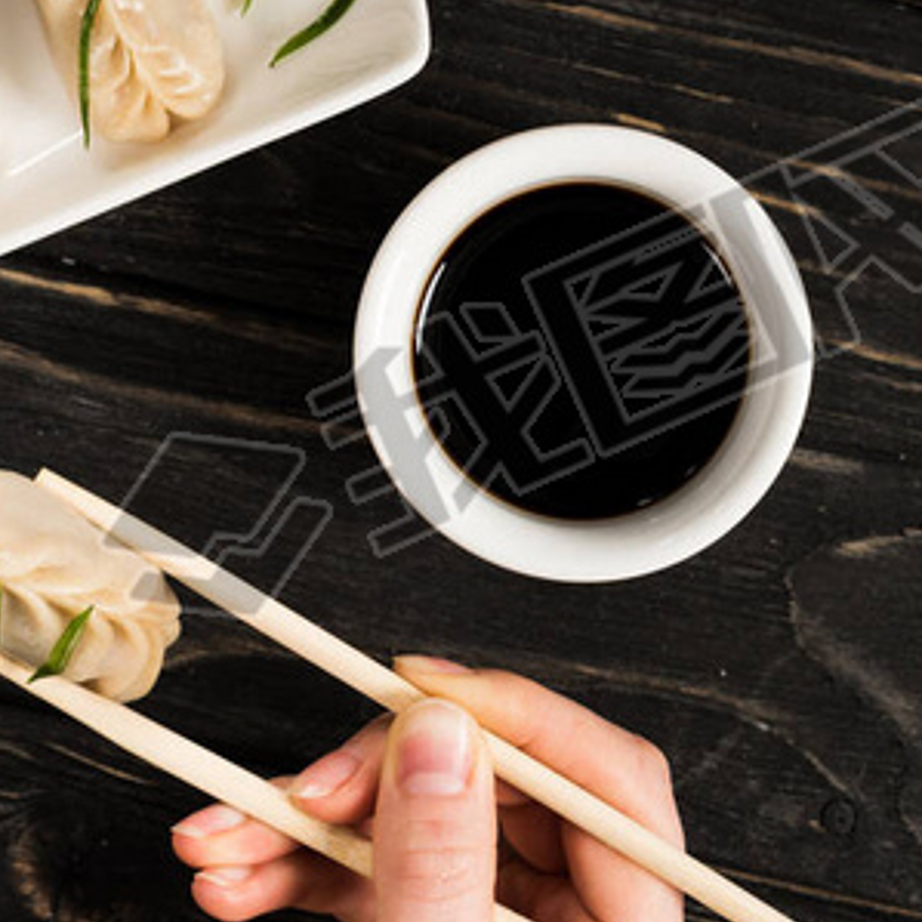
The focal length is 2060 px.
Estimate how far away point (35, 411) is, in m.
0.411
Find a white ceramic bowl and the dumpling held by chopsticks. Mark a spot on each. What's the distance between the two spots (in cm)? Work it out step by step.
White ceramic bowl: at (753, 411), depth ≈ 37.5 cm
Dumpling held by chopsticks: at (23, 562), depth ≈ 36.6 cm
Difference in the image plane ≈ 13.3 cm
Depth difference = 37.5 - 36.6 = 0.9 cm
Straight-line distance = √(difference in the image plane² + depth difference²) = √(13.3² + 0.9²) = 13.3 cm
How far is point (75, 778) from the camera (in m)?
0.419
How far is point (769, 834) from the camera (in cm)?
42.1
